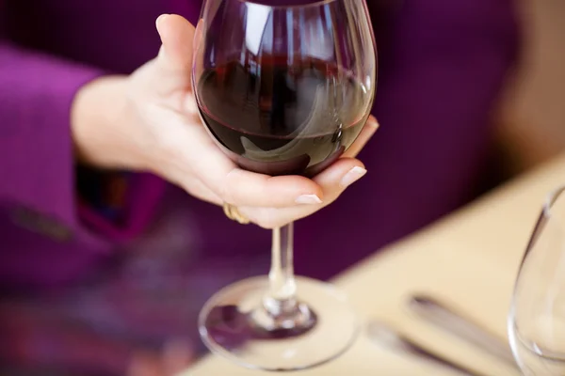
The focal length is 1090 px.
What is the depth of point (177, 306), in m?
0.714
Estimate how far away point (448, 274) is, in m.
0.565
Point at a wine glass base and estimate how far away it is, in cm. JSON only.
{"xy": [280, 333], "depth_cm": 49.8}
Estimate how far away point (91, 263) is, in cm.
69.7
